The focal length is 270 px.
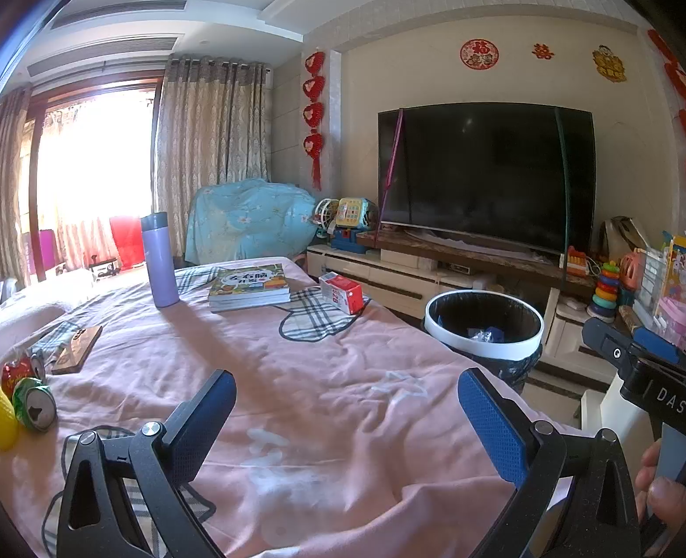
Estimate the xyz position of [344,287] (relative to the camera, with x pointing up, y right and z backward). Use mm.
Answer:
(-14, 2, -454)

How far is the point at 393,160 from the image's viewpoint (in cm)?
142.3

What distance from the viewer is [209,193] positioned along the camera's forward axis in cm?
199.5

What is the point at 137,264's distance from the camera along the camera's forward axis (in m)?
2.70

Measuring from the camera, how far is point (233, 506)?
13.6 centimetres

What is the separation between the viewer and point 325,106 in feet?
5.83

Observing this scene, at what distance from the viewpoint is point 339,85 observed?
1734mm

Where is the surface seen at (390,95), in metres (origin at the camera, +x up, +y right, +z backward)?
(1.216, 0.306, -1.491)

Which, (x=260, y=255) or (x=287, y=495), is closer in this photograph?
(x=287, y=495)

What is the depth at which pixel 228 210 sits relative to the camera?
5.959 feet

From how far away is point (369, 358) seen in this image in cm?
33.1

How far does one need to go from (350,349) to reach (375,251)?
1293mm

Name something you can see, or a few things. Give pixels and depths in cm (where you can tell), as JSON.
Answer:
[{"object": "crushed green can", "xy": [35, 403]}, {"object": "TV", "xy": [486, 177], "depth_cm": 113.8}, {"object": "brown wooden box", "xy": [78, 348]}, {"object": "pink cloth", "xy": [299, 388], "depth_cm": 27.8}, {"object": "purple flask", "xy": [158, 260], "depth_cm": 46.6}, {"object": "red can", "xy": [16, 372]}]

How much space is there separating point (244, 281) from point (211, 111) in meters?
2.27

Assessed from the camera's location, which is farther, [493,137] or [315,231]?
[315,231]

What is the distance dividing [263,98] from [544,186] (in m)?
2.54

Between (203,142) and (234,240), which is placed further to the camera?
(203,142)

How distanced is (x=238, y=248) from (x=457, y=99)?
158.6cm
